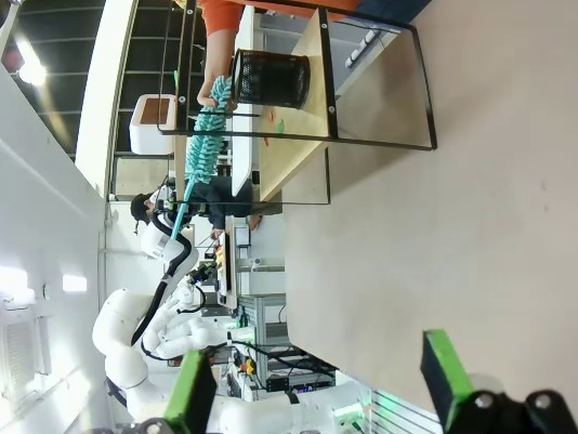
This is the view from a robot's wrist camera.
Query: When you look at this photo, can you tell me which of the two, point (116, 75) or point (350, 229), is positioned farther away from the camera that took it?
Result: point (116, 75)
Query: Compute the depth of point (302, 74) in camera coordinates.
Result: 53.4 cm
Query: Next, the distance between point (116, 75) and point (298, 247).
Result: 540.6 cm
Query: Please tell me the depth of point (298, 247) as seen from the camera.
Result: 112.8 cm
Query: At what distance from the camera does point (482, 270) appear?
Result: 42.0 cm
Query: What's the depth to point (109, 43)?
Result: 527.4 cm
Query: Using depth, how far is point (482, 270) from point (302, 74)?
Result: 35.9 cm
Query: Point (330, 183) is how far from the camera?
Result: 88.3 cm
